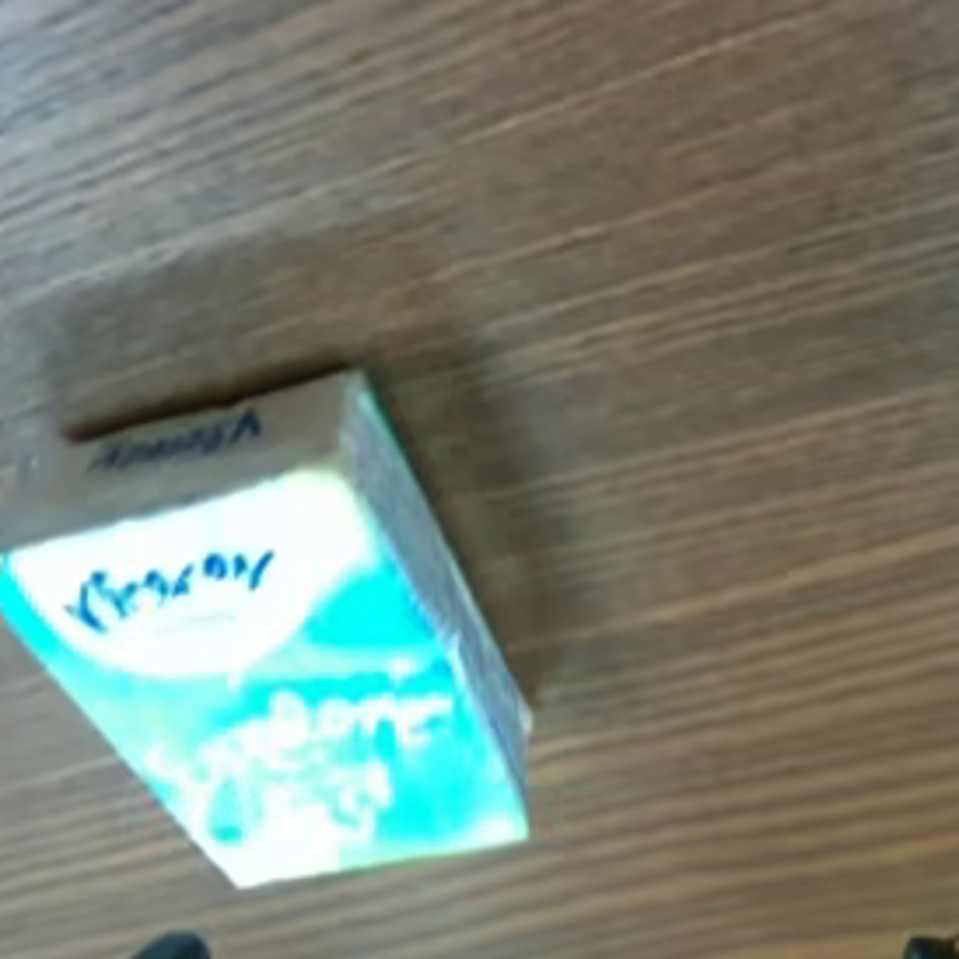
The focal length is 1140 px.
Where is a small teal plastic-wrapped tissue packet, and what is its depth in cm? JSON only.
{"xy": [218, 572], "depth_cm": 13.7}
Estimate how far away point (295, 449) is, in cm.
13.5
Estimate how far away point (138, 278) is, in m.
0.14
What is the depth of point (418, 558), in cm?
14.9
